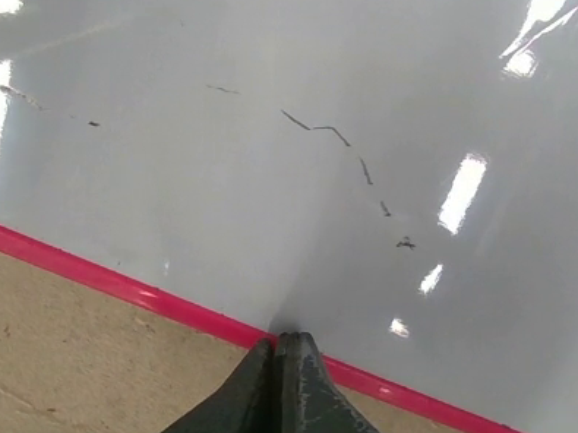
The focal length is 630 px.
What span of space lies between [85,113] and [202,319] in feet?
0.174

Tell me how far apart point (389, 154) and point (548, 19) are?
1.66 inches

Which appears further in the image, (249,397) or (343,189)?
(343,189)

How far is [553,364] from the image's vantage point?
156mm

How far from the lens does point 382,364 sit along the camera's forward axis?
0.155 m

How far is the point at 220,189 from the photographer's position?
139mm

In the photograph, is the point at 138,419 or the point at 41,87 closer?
the point at 41,87

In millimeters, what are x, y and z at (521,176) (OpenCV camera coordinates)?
(52, -9, 139)

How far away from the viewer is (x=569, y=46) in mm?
129

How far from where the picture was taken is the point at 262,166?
0.137 metres

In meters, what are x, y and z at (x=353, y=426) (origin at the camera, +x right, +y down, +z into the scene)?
(0.009, 0.030, 0.090)

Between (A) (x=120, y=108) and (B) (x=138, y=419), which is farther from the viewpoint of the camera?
(B) (x=138, y=419)

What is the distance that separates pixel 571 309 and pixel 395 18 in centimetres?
8.2

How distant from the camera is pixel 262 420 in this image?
101 millimetres

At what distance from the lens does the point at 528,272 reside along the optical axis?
14.7cm

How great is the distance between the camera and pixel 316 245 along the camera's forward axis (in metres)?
0.144

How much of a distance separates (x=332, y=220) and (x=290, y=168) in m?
0.015

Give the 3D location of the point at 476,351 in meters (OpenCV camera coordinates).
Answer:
(0.047, 0.034, 0.154)

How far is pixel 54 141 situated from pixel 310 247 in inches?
2.34

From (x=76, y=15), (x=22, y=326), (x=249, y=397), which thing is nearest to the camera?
(x=249, y=397)

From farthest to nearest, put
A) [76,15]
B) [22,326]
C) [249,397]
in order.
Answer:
[22,326] > [76,15] > [249,397]

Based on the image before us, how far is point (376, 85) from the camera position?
132 mm

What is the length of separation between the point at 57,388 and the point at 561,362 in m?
0.127
